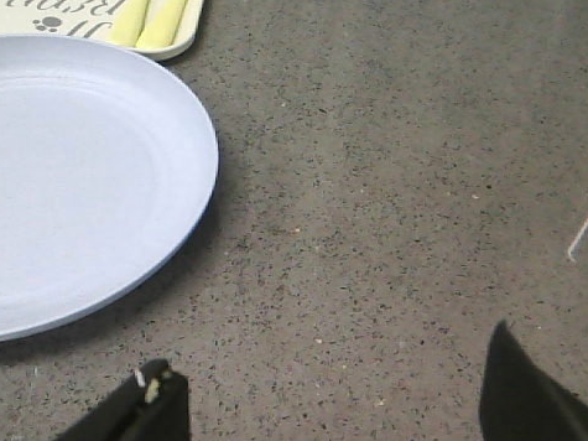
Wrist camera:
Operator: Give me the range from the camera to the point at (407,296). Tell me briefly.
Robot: 336 millimetres.
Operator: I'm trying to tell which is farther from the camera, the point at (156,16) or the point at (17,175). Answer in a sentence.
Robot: I'd go with the point at (156,16).
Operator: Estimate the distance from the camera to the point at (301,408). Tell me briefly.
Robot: Approximately 290 millimetres.
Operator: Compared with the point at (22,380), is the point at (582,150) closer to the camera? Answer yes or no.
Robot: no
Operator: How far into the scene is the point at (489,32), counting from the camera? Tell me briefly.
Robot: Maybe 513 millimetres.
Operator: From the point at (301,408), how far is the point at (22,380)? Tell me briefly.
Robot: Somewhere around 130 millimetres.
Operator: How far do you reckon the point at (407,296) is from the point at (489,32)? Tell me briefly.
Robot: Approximately 286 millimetres.
